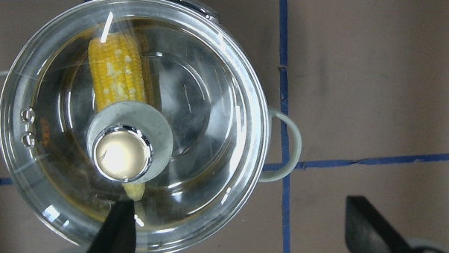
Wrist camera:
Q1. What forward distance along the approach axis separates the fingertips from the lid @ (196, 117), in mm? Just the number.
A1. 242

Q2. side-to-side offset of the lid @ (196, 117) from fingertips
(in mm) Just the number. Positive means right.
A2. -31

